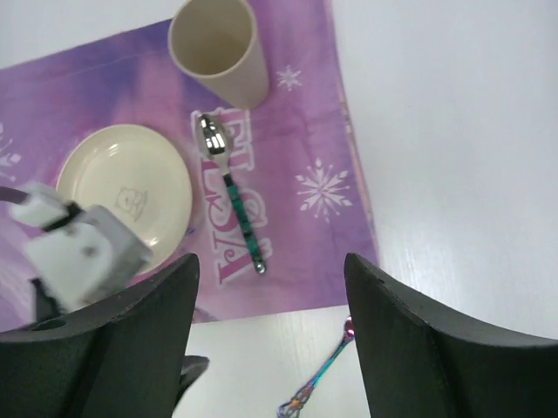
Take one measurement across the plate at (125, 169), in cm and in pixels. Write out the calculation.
Physical span ~ 19.1 cm
Edge pixels: (84, 140), (184, 234)
Span in the image = sqrt((184 - 84)**2 + (234 - 140)**2) = 137 px
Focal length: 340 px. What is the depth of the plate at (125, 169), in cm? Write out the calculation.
Depth = focal length * physical span / span in the image = 340 * 19.1 / 137 = 47.4 cm
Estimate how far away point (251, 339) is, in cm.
42.3
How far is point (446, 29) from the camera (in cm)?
40.4
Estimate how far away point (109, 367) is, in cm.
6.9
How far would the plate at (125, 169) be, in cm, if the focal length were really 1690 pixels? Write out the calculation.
Depth = focal length * physical span / span in the image = 1690 * 19.1 / 137 = 235.6 cm
